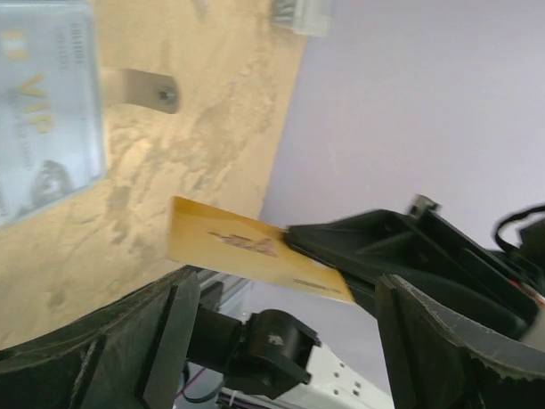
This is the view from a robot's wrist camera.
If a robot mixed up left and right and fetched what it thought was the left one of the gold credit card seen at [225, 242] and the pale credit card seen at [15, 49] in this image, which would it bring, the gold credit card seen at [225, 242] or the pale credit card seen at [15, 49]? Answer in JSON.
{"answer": "the gold credit card"}
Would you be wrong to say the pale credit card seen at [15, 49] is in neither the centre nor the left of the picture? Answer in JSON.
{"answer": "yes"}
